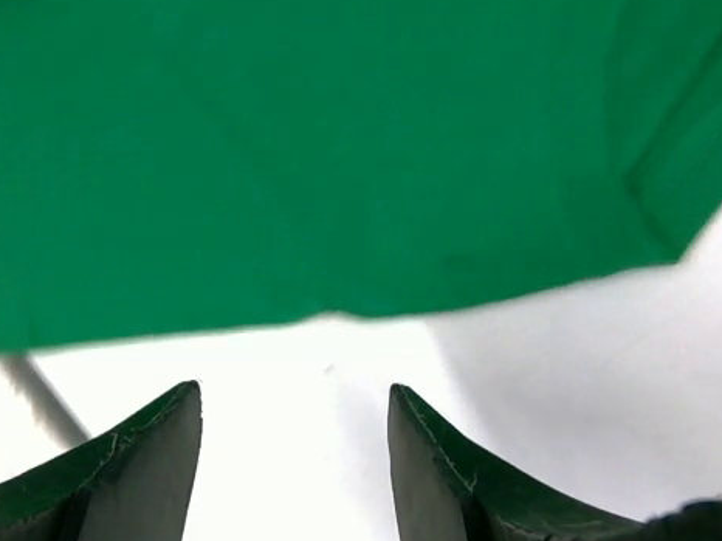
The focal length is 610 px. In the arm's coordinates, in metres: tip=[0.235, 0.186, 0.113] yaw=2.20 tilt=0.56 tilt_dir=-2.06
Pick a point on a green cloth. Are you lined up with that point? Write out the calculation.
Green cloth: at (183, 141)
Where the gripper would land: (372, 275)
Offset right in the image ≈ -0.076 m
Offset up in the image ≈ 0.050 m
Image right, in the arm's axes = (cos(yaw), sin(yaw)) = (cos(2.20), sin(2.20)) = (-0.589, 0.808)
Image up, in the arm's axes = (-sin(yaw), cos(yaw)) = (-0.808, -0.589)
Move = offset right × image right + offset up × image up = -0.076 × (-0.589, 0.808) + 0.050 × (-0.808, -0.589) = (0.004, -0.091) m
New position = tip + move = (0.235, 0.186) + (0.004, -0.091) = (0.239, 0.095) m
Distance to move = √(0.004² + (-0.091)²) = 0.091 m
Lined up (within 0.02 m)? 0.091 ≥ 0.02, so no
